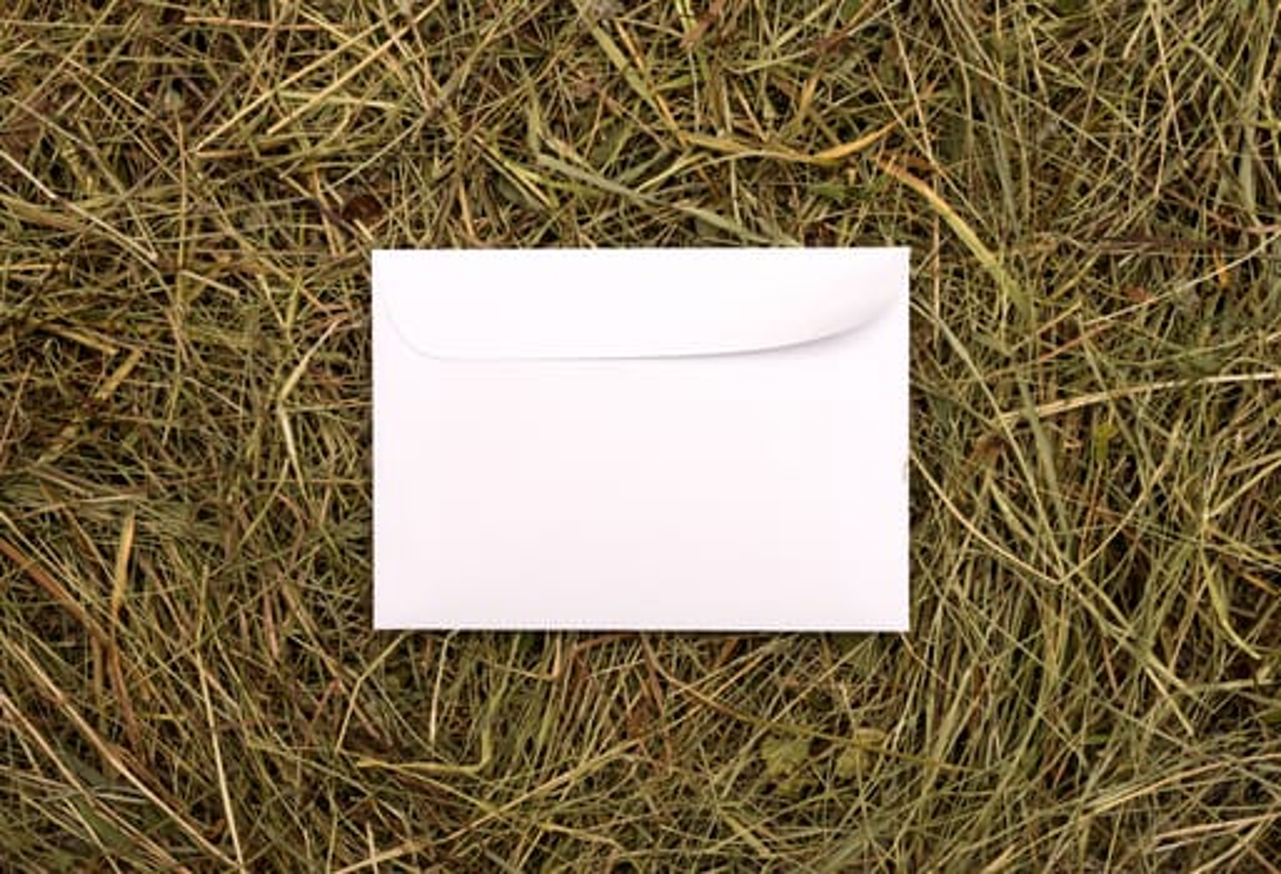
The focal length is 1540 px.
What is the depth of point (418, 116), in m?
0.470
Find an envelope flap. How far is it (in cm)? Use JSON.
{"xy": [630, 298], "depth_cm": 46.4}
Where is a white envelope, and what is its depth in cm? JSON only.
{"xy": [642, 438], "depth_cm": 46.6}
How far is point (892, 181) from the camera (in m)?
0.468
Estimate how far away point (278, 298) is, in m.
0.472
